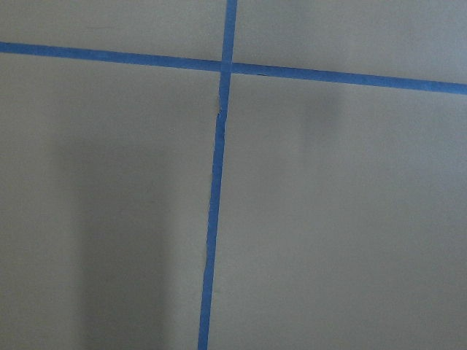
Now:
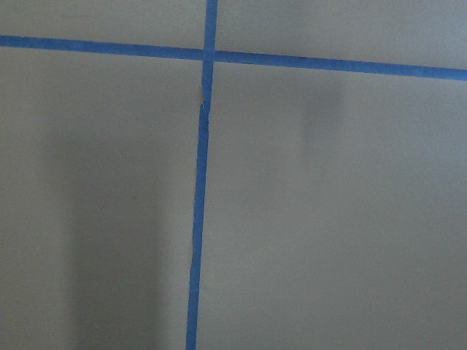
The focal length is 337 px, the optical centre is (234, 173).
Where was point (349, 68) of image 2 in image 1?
[360, 81]
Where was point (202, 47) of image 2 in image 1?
[220, 59]
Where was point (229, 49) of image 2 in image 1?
[246, 61]
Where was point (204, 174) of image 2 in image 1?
[219, 180]
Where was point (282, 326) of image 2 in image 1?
[292, 329]
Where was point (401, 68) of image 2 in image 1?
[410, 82]
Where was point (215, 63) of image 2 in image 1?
[232, 74]
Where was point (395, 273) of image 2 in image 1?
[402, 279]
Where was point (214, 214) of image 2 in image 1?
[228, 219]
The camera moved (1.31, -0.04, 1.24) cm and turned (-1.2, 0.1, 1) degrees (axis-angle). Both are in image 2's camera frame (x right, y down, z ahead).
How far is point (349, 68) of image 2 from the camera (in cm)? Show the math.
Same point in image 1: (360, 81)
Lens distortion: small
Corrected for the turn = (360, 81) rotated by (1.2, -0.1, -1) degrees = (358, 71)
Parallax in x = 358 − 349 = 9 px, too small to triangulate
Estimated depth ≈ 31.7 cm
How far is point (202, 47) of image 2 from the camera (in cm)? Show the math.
Same point in image 1: (220, 59)
Lens distortion: small
Corrected for the turn = (220, 59) rotated by (1.2, -0.1, -1) degrees = (217, 51)
Parallax in x = 217 − 202 = 15 px
Pixels from centre = 217 − 234 = -17 px
Depth = (focal length × move right − pixels from centre × move ahead) / parallax = (337 × 1.31 − (-17) × 1.24) / 15 = (441.47 − (-21.08)) / 15 = 462.55 / 15 = 30.8 cm
